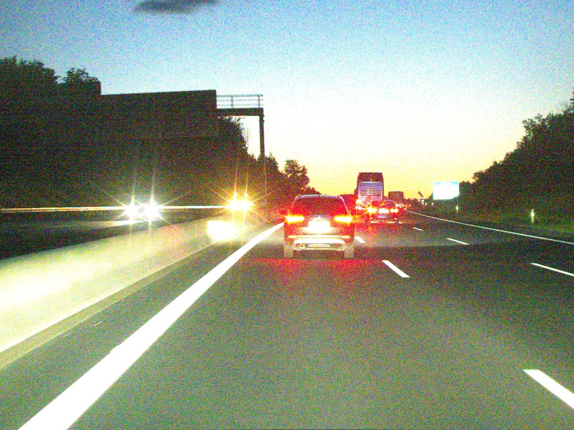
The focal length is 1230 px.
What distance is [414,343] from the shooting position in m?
13.2

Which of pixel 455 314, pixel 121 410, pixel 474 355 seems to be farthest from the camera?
pixel 455 314

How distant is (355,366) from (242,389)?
1734 mm

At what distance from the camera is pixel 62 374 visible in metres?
10.7

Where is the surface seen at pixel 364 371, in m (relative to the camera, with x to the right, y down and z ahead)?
(0.69, 1.39, 10.96)

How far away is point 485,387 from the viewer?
10.0 metres

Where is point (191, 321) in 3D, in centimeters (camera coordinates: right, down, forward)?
(-116, 128, 1488)

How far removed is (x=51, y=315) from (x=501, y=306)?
7.08 m

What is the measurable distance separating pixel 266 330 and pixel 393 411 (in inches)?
214

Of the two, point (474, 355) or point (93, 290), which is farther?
point (93, 290)

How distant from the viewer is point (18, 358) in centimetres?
1146

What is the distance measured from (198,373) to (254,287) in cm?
1027

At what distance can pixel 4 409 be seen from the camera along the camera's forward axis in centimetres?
875

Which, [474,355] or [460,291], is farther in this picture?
[460,291]

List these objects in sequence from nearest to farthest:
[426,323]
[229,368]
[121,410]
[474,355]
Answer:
1. [121,410]
2. [229,368]
3. [474,355]
4. [426,323]

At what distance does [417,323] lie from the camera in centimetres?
1515

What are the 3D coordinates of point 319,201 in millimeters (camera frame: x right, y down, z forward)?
(756, -306, 28988)

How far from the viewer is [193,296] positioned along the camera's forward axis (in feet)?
61.0

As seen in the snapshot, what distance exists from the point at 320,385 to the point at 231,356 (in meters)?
1.82

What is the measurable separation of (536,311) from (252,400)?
878cm

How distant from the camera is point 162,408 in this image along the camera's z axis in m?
9.01

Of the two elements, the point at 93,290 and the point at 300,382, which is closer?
the point at 300,382

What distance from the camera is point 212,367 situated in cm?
1113
